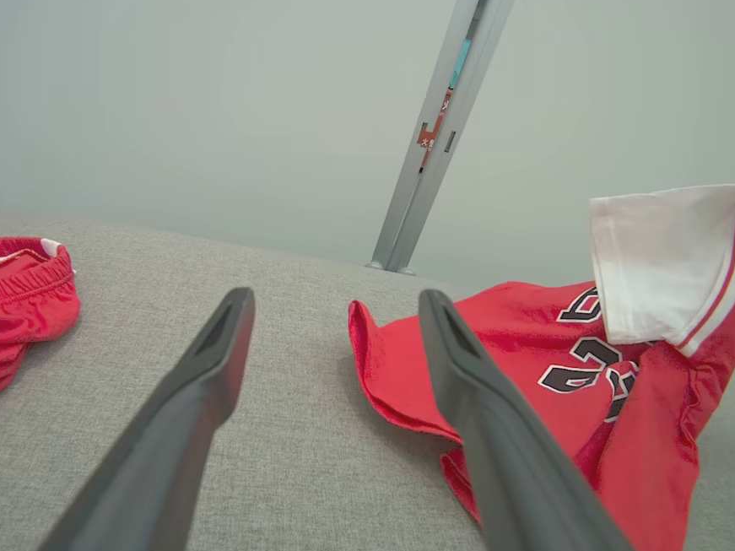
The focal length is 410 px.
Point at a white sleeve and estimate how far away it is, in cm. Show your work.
Location: (691, 262)
Edge pixels: (690, 187), (702, 323)
Apparent span = sqrt((702 - 690)^2 + (323 - 187)^2) = 137 px
Real span ≈ 10.0 cm
Distance = focal length * real span / apparent span = 410 * 10.0 / 137 = 29.9 cm
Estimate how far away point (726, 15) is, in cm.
60.0
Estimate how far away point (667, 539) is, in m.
0.22
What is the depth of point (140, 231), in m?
0.42
